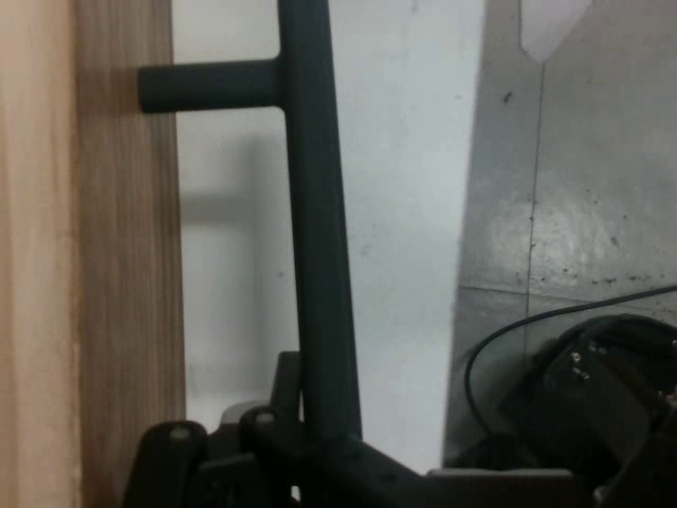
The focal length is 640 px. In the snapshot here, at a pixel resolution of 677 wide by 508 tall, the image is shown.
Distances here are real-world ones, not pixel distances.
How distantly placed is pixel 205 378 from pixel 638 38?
0.857m

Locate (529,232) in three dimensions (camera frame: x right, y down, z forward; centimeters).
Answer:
(24.6, -2.7, 83.1)

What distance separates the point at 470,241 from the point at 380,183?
59.3 centimetres

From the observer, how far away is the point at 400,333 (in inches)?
9.61

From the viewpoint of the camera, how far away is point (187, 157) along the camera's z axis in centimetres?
25.6

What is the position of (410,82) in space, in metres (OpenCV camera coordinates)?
(0.029, -0.070, 0.261)

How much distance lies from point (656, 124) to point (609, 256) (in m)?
0.194

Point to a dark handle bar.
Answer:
(318, 265)

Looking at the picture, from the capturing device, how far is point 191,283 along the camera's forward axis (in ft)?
0.812

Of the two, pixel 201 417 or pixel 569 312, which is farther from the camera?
pixel 569 312

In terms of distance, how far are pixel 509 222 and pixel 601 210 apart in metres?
0.122

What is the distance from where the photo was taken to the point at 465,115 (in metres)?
0.259

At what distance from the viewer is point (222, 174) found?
0.840ft

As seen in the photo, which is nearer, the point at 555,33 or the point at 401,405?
the point at 401,405

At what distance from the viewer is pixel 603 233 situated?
0.835m

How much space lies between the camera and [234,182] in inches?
10.06

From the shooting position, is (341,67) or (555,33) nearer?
(341,67)

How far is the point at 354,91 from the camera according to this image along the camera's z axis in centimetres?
26.1
